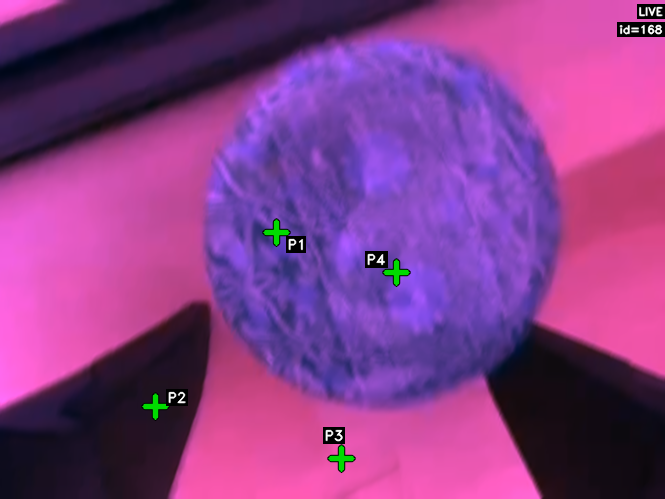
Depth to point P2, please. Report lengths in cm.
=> 7.6
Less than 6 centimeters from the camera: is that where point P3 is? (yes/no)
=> no
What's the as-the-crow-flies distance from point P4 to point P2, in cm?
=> 4.8
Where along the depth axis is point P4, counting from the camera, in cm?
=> 7.5
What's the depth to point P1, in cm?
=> 7.3
